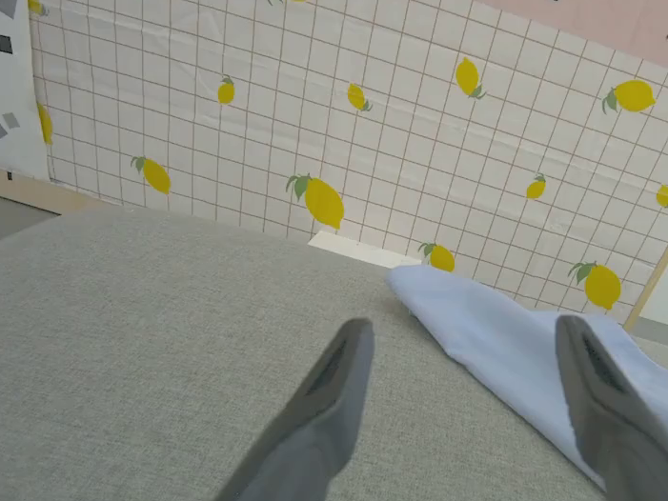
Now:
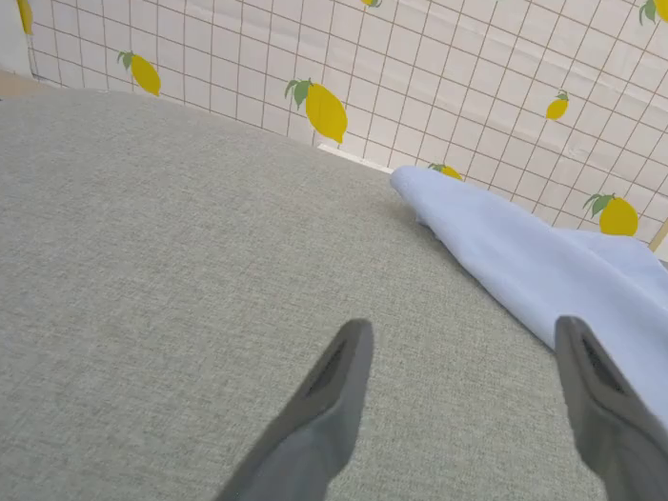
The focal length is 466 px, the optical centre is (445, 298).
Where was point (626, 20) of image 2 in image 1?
[591, 110]
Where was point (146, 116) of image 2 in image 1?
[169, 233]
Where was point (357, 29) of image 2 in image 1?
[351, 129]
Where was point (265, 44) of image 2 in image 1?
[267, 145]
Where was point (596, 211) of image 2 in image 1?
[580, 279]
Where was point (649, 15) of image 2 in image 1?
[611, 105]
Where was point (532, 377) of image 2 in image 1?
[514, 454]
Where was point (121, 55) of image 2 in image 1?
[134, 160]
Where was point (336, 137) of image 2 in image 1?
[334, 224]
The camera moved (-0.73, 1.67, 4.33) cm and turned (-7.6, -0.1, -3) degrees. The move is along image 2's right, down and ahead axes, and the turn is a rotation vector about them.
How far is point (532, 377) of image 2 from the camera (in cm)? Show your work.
In image 1: (514, 454)
Lens distortion: small
Without the rotation = (514, 454) rotated by (7.6, 0.1, 3) degrees = (506, 391)
Shift in x = 506 - 532 = -26 px
Pixels from centre = 506 - 445 = 61 px
Depth = (focal length * move right - pixels from centre * move ahead) / shift = (466 * (-0.73) - 61 * 4.33) / (-26) = (-340.18 - 264.13) / (-26) = -604.31 / (-26) = 23.2 cm
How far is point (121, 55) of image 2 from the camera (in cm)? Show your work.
In image 1: (134, 160)
Lens distortion: too large to triangulate
Depth by eye: about 84.0 cm
